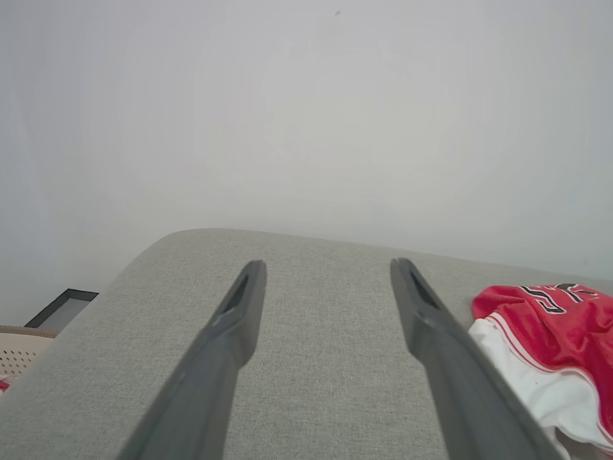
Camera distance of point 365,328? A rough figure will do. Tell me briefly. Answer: Looks like 323 mm.
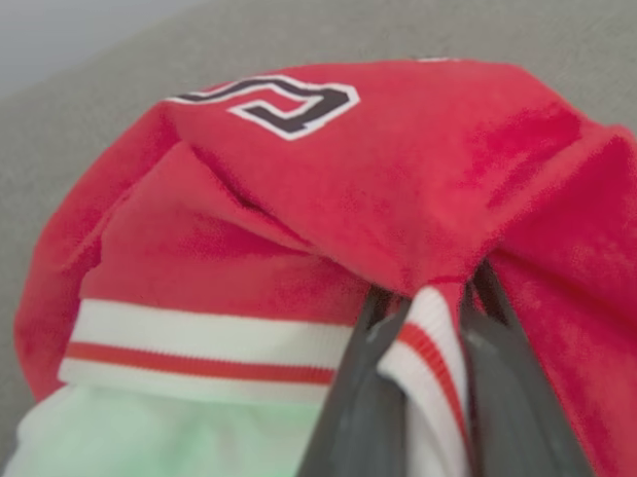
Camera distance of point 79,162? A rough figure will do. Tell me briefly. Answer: Looks like 290 mm.
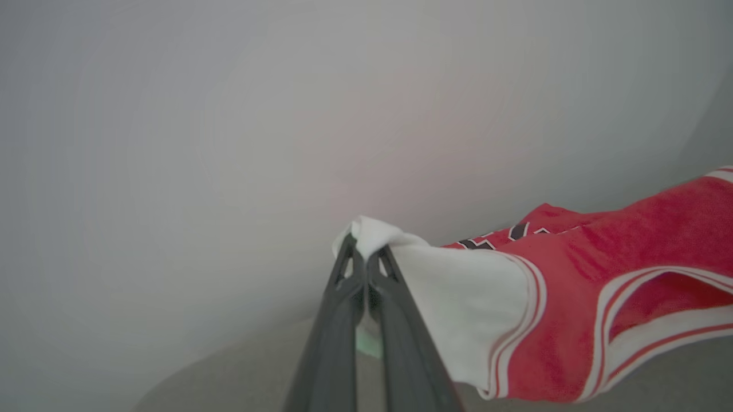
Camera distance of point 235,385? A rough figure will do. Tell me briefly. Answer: Looks like 306 mm.
